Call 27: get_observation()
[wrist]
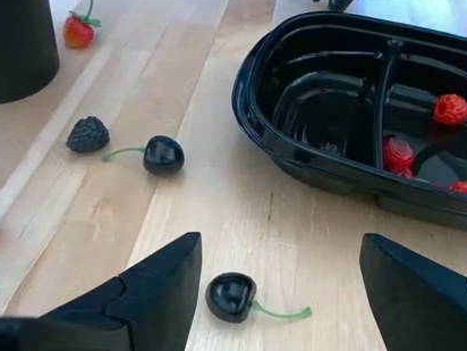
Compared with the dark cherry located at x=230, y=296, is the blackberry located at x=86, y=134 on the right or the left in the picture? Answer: Left.
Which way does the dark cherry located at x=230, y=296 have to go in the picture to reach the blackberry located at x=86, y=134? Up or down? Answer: Up.
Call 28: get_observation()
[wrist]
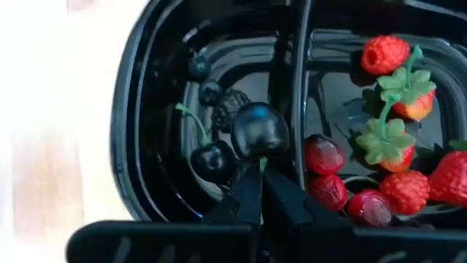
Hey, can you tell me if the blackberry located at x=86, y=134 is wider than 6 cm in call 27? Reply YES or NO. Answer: NO.
